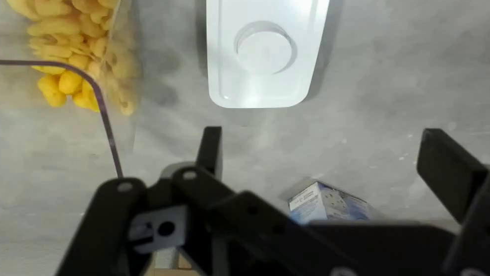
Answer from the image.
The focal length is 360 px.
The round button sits thirty-three centimetres from the camera.
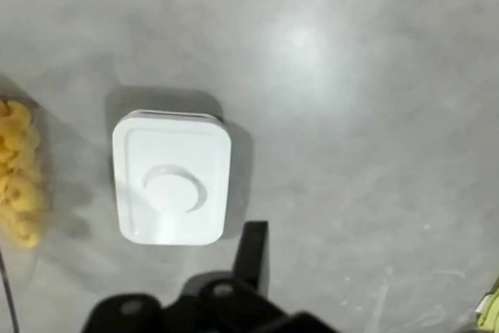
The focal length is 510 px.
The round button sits forty-nine centimetres from the camera.
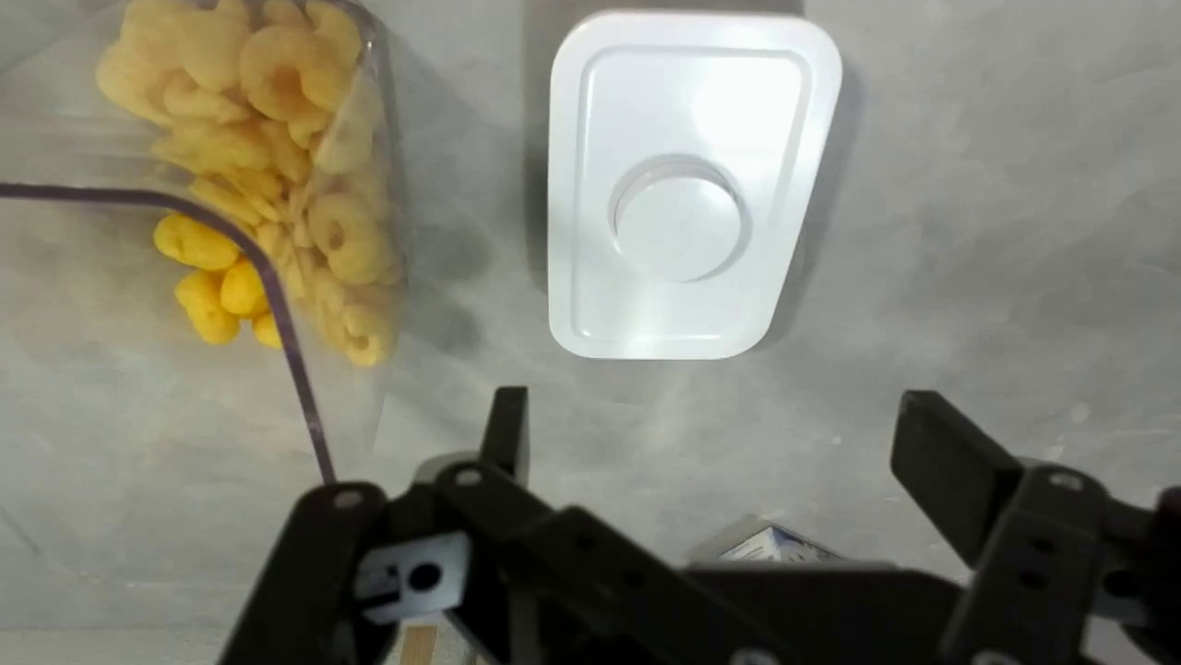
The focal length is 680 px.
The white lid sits twenty-four centimetres from the camera.
